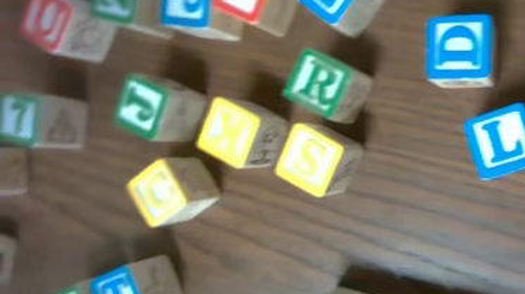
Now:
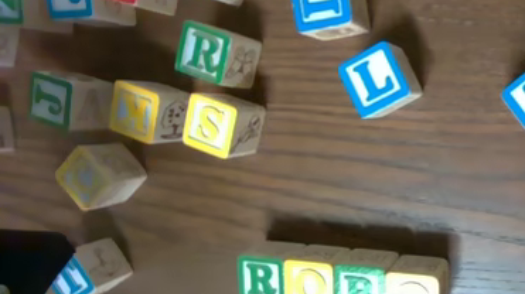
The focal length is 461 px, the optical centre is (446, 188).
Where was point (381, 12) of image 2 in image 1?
[510, 68]
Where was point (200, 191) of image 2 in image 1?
[274, 222]
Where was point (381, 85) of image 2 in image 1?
[510, 148]
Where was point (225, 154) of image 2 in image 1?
[321, 193]
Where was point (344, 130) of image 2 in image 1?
[447, 184]
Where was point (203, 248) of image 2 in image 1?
[265, 282]
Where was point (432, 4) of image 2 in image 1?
out of view
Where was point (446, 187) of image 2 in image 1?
out of view
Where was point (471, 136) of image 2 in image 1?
out of view
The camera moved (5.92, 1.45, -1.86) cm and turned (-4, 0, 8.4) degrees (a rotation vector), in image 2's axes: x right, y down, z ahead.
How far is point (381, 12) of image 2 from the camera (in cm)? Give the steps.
In image 1: (510, 68)
Lens distortion: small
Corrected for the turn = (510, 68) rotated by (4, 0, -8.4) degrees = (490, 25)
Disparity in x = 490 − 381 = 109 px
Pixels from centre = 490 − 446 = 44 px
Depth = (focal length × move right − pixels from centre × move ahead) / disparity = (461 × 5.92 − 44 × (-1.86)) / 109 = (2729.12 − (-81.84)) / 109 = 2810.96 / 109 = 25.8 cm
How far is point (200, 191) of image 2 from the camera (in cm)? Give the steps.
In image 1: (274, 222)
Lens distortion: small
Corrected for the turn = (274, 222) rotated by (4, 0, -8.4) degrees = (279, 214)
Disparity in x = 279 − 200 = 79 px
Pixels from centre = 279 − 446 = -167 px
Depth = (focal length × move right − pixels from centre × move ahead) / disparity = (461 × 5.92 − (-167) × (-1.86)) / 79 = (2729.12 − 310.62) / 79 = 2418.5 / 79 = 30.6 cm
